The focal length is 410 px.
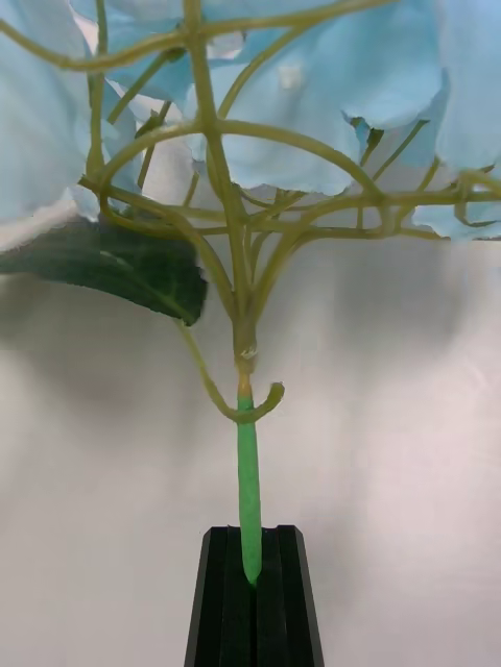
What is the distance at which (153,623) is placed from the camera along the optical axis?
0.144 meters

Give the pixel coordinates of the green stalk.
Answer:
(248, 490)

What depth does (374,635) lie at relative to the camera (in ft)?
0.444

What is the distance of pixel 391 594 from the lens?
136 mm

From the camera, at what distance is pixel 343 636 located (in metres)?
0.134

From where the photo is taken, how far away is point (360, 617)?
0.439 ft
